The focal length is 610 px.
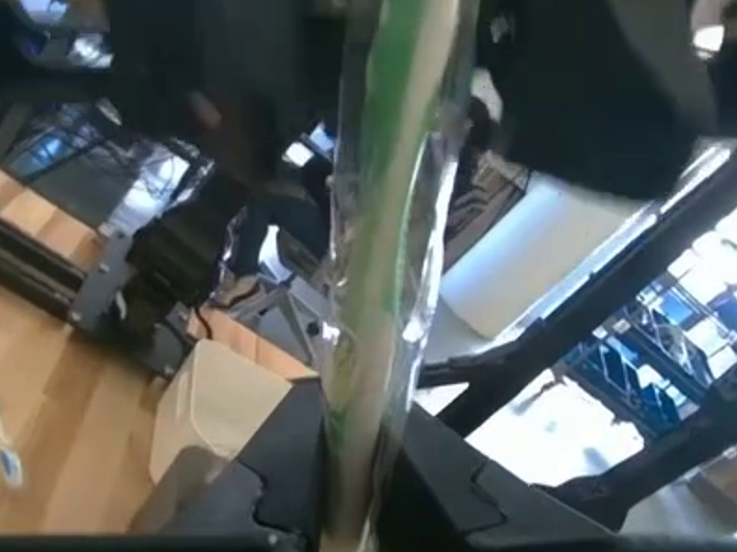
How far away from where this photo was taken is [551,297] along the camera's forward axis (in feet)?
16.285

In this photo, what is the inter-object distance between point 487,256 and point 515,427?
4.611ft

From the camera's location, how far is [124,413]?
546 millimetres

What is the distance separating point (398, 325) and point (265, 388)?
574 mm

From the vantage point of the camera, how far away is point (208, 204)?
559mm

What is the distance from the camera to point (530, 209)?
474.0cm

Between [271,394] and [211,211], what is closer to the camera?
[211,211]

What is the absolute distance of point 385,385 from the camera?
0.080m

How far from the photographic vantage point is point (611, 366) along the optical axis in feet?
16.734

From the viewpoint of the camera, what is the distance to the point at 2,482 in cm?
40.8

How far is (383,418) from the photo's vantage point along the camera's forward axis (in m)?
0.082

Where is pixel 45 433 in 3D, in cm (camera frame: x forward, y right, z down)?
(46.4, -26.6, 13.0)

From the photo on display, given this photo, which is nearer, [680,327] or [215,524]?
[215,524]

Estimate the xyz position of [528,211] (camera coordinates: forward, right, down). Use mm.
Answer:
(4739, 1186, -480)

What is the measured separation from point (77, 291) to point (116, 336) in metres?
0.071

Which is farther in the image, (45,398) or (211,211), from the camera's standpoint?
(211,211)

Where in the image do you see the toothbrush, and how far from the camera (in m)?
(374, 234), 0.075 m

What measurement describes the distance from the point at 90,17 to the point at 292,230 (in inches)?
88.49
